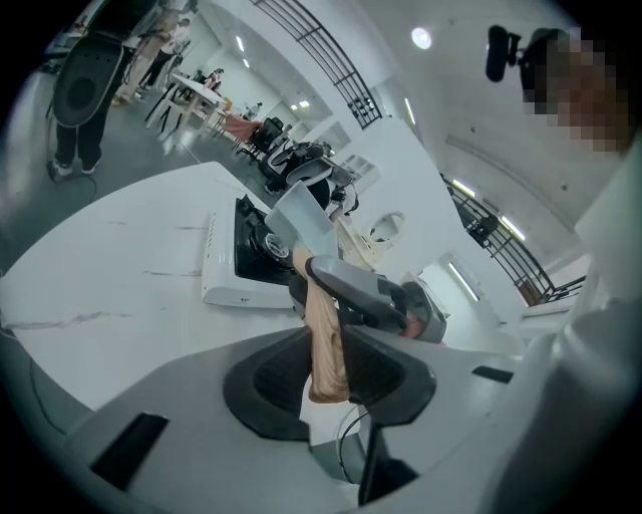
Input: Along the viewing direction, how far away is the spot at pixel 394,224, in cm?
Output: Around 228.1 cm
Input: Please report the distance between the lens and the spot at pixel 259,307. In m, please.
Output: Around 0.292 m
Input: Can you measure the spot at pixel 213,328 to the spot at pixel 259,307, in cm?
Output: Around 10.6 cm
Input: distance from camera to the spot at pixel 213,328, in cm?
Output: Around 19.4 cm
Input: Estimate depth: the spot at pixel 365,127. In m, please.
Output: Around 3.734 m
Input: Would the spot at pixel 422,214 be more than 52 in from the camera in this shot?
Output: Yep
